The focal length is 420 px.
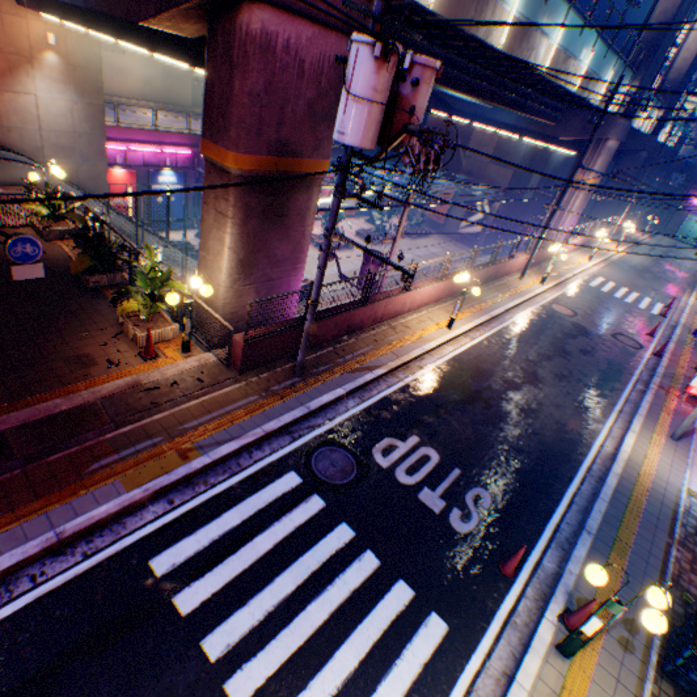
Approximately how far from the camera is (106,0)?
10.0m

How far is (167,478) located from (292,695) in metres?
4.12

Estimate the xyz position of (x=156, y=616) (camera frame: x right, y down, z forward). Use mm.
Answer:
(-2882, 4007, 6336)

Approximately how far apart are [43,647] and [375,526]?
547 centimetres

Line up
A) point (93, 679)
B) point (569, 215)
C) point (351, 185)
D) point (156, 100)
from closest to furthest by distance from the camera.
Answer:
point (93, 679), point (351, 185), point (569, 215), point (156, 100)

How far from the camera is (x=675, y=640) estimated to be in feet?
24.8

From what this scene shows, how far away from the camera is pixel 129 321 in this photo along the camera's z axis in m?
10.7

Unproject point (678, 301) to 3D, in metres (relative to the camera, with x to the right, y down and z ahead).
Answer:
(22.40, -3.20, 28.77)

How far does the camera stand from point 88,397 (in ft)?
29.0

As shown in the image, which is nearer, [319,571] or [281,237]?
[319,571]

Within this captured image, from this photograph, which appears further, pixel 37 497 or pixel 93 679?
pixel 37 497

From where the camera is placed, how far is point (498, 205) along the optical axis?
46.2 meters

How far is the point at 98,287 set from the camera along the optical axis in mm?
12394

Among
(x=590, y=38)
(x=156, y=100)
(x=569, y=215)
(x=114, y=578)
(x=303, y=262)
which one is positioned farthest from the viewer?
(x=156, y=100)

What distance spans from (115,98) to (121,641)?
49863 millimetres

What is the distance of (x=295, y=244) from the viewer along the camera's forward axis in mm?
12264

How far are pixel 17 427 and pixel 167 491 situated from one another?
3.05m

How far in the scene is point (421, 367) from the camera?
13887mm

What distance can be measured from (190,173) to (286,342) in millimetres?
25544

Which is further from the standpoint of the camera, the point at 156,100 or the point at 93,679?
the point at 156,100

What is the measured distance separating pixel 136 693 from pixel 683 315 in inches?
1232

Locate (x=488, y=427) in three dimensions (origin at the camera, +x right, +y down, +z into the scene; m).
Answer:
(3.98, 2.26, 12.12)

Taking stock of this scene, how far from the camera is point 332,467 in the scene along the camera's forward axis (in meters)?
9.52
